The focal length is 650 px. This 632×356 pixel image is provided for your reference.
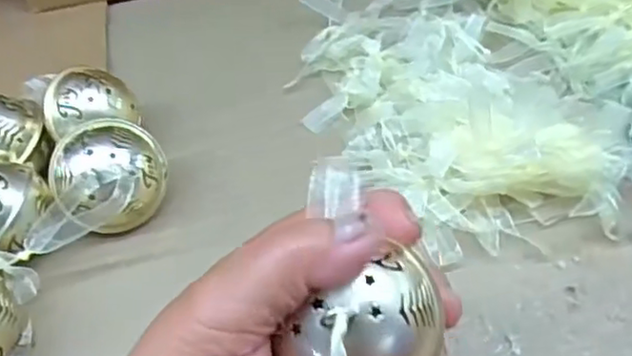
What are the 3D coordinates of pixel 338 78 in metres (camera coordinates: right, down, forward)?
(0.015, -0.065, 0.423)

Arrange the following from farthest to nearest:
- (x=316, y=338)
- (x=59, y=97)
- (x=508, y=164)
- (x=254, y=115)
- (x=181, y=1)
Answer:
1. (x=181, y=1)
2. (x=254, y=115)
3. (x=59, y=97)
4. (x=508, y=164)
5. (x=316, y=338)

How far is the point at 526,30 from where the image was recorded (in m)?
0.430

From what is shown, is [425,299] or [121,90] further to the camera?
[121,90]

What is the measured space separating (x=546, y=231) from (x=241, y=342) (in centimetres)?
20.7

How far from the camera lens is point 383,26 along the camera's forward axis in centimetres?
43.8

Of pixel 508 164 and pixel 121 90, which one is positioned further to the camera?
pixel 121 90

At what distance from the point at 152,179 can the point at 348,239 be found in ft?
0.650

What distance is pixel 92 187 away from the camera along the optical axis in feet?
1.109

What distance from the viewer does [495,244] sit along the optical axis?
330 mm

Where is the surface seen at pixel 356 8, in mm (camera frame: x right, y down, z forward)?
(30, -125, 477)

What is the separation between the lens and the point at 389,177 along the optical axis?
35.3 centimetres

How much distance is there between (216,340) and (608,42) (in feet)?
1.011

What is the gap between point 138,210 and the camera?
359mm

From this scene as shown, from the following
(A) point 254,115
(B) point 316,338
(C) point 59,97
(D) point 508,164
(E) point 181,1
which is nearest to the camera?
(B) point 316,338

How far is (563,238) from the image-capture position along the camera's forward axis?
33.3cm

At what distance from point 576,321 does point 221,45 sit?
0.982 ft

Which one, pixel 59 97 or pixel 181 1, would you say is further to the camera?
pixel 181 1

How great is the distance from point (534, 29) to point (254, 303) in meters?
0.321

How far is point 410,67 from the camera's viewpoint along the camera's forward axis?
1.350 feet

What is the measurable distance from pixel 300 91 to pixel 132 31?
0.515 feet

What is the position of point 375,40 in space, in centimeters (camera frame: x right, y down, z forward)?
(3.9, -9.1, 42.9)

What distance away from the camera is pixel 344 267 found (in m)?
0.189
